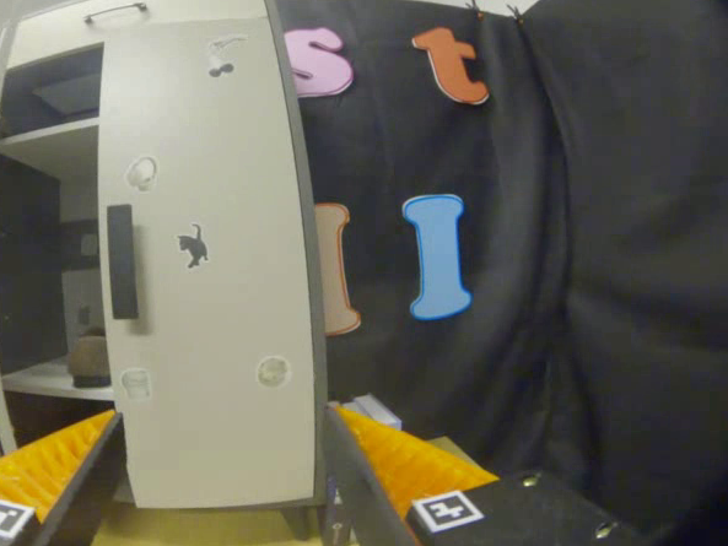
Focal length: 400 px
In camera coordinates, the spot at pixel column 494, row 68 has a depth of 0.93 m.
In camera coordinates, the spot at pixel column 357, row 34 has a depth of 0.85 m.
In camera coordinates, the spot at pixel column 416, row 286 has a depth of 0.91 m.
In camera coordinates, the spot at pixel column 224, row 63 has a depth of 0.46 m.
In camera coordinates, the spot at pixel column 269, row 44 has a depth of 0.48 m.
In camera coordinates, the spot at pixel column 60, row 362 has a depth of 0.55 m.
